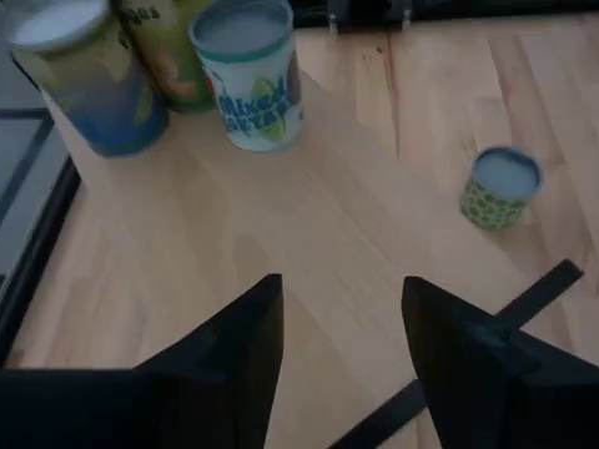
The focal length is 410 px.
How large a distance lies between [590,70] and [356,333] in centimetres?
51.8

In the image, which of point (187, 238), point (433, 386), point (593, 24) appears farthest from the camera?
point (593, 24)

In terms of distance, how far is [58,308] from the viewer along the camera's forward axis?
417mm

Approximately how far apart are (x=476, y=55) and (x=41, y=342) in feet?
2.038

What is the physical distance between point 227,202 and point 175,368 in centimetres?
22.5

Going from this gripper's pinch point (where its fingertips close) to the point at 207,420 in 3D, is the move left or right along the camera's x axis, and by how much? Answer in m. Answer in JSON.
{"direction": "left", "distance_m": 0.025}

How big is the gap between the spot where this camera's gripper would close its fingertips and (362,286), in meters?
0.131

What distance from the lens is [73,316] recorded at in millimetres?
410

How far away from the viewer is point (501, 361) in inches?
2.43

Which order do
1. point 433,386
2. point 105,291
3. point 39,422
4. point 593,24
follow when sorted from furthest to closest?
1. point 593,24
2. point 105,291
3. point 433,386
4. point 39,422

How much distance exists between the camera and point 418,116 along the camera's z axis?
1.633 ft

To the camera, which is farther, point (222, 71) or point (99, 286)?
point (99, 286)

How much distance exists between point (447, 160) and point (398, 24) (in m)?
0.264

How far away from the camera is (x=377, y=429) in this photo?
0.548 feet

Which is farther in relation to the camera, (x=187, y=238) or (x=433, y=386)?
(x=187, y=238)

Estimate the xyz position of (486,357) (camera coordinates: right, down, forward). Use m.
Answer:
(0.031, 0.022, 0.066)

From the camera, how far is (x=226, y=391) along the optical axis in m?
0.055

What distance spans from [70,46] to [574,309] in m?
0.439

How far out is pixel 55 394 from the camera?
0.114ft

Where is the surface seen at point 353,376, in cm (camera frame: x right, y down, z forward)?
(2.9, 8.0, 21.1)

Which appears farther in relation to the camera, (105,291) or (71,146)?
(105,291)

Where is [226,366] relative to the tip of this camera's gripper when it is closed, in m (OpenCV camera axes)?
(-0.025, 0.001, -0.049)

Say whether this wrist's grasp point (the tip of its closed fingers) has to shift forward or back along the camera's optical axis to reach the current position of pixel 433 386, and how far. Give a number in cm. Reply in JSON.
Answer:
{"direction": "back", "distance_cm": 2.3}

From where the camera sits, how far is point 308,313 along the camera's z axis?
23.2 centimetres

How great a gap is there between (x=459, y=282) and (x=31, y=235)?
446 millimetres

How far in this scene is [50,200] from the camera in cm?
47.7

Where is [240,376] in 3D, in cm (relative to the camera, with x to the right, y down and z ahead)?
(-0.9, 2.3, 6.1)
